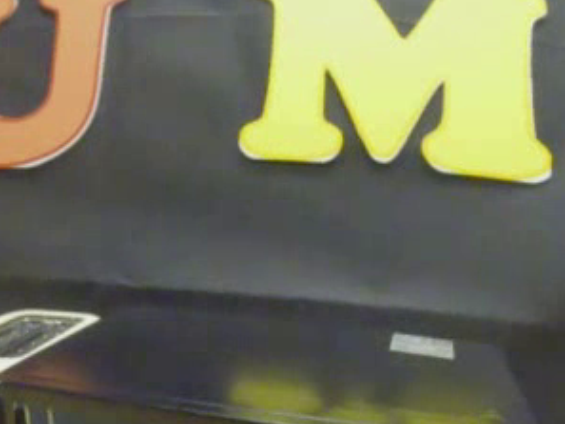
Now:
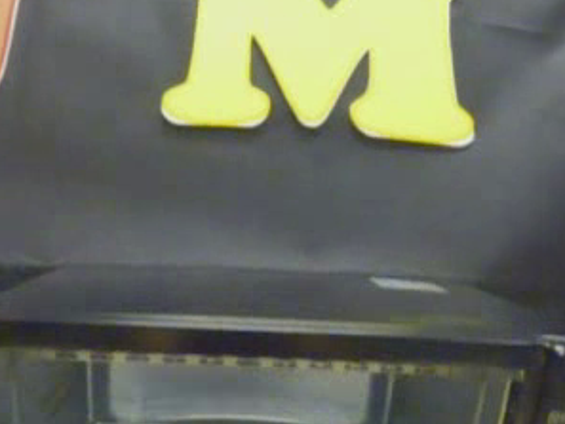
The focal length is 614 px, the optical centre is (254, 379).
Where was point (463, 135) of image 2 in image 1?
[540, 172]
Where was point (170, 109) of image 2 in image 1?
[247, 144]
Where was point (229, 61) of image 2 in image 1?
[303, 95]
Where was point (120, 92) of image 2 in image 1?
[204, 125]
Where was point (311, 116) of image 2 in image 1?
[382, 152]
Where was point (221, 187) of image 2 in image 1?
[297, 220]
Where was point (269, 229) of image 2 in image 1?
[341, 262]
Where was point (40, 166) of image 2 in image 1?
[134, 196]
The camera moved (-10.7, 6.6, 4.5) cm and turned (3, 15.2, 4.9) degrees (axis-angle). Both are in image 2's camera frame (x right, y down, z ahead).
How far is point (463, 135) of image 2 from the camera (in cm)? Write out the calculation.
Match in image 1: (540, 172)
Lens distortion: too large to triangulate
Estimated depth ≈ 60.8 cm
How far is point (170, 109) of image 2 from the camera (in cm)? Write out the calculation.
Match in image 1: (247, 144)
Lens distortion: too large to triangulate
Estimated depth ≈ 57.5 cm
